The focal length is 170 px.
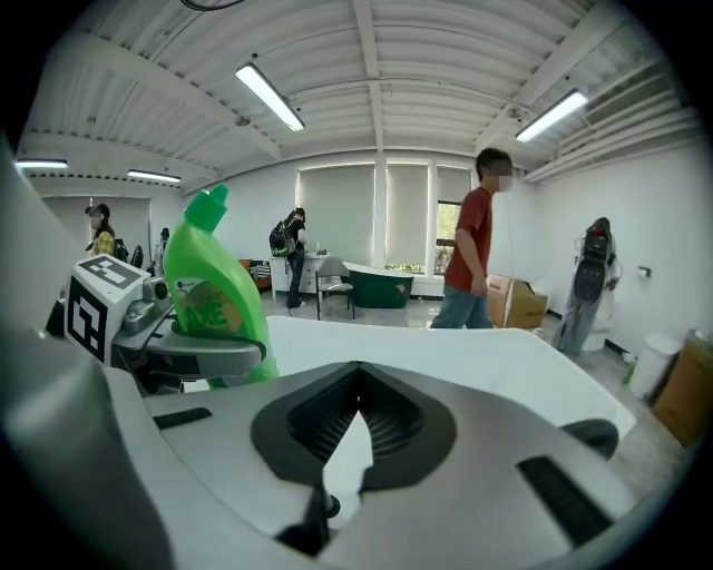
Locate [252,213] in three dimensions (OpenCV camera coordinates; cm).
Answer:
(-233.0, -151.8, 318.2)

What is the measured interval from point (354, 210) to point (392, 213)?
0.70 metres

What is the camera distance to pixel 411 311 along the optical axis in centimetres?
249.2

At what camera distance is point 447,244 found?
3015 millimetres

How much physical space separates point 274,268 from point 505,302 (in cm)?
364.3

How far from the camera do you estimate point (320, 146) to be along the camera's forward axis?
8.185 feet

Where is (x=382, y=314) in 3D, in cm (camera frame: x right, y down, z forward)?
(34.3, 46.0, 234.5)

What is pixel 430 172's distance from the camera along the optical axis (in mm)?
2618

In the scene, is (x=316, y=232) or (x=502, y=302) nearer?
(x=502, y=302)

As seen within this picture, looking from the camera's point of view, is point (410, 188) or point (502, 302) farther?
point (410, 188)

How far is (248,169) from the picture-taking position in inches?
111.52

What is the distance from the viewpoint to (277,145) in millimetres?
2416

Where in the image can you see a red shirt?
[472, 218]

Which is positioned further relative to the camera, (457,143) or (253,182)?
(253,182)

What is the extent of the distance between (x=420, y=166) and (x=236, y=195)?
4.03 m

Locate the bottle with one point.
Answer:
(215, 288)

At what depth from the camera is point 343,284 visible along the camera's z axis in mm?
2180

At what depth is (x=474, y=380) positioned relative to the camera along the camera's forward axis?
43.3cm

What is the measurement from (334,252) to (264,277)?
1483mm
